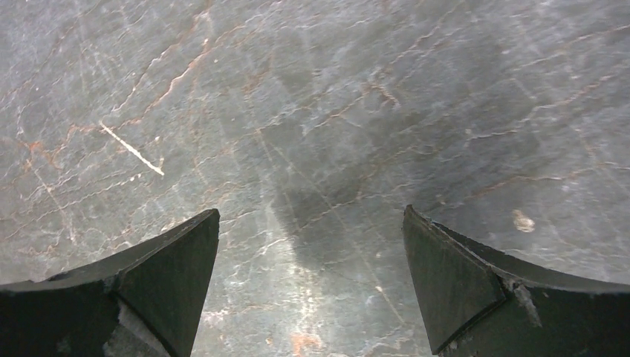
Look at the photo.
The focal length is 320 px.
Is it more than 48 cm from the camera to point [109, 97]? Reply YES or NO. NO
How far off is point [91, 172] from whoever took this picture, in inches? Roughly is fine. approximately 9 in
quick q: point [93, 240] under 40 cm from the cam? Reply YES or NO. YES
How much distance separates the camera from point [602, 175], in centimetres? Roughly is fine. approximately 13 cm
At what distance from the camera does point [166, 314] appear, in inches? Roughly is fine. approximately 4 in
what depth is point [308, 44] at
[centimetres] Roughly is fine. approximately 17 cm
